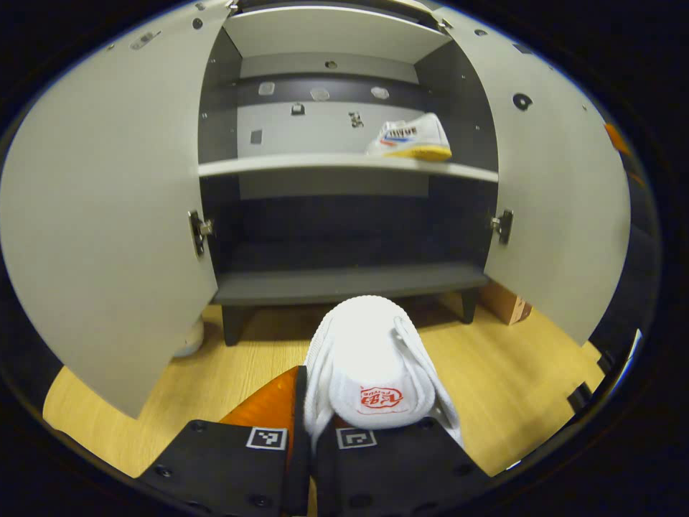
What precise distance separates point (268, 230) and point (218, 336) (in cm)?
30.4

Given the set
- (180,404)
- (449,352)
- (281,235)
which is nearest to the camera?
(180,404)

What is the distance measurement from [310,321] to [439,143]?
37.8 cm

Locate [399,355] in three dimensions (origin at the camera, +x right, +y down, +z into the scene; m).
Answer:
(0.041, 0.076, 0.146)

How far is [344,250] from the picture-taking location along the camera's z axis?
45.6 centimetres

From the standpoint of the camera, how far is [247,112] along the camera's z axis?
0.396 m

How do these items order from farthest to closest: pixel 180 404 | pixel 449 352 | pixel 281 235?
pixel 281 235
pixel 449 352
pixel 180 404

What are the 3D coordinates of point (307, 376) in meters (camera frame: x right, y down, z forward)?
(-0.020, 0.082, 0.122)

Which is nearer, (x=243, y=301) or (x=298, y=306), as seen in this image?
(x=243, y=301)

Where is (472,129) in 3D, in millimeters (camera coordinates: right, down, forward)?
(269, -288, 337)

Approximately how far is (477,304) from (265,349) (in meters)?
0.468

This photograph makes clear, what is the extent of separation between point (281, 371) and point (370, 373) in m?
0.211

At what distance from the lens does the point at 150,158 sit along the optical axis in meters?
0.125

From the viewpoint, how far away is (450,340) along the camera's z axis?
0.366 metres

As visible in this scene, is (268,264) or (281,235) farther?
(281,235)

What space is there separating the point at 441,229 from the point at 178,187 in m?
0.538

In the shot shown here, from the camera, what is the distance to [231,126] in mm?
370

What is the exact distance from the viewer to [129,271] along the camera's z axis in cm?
11.5

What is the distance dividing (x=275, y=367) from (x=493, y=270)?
39.4cm

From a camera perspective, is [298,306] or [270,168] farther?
[298,306]

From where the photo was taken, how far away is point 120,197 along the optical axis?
9.8cm

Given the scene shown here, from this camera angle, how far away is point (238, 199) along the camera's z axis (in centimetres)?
45.8

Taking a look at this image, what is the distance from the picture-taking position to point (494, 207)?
0.328 metres
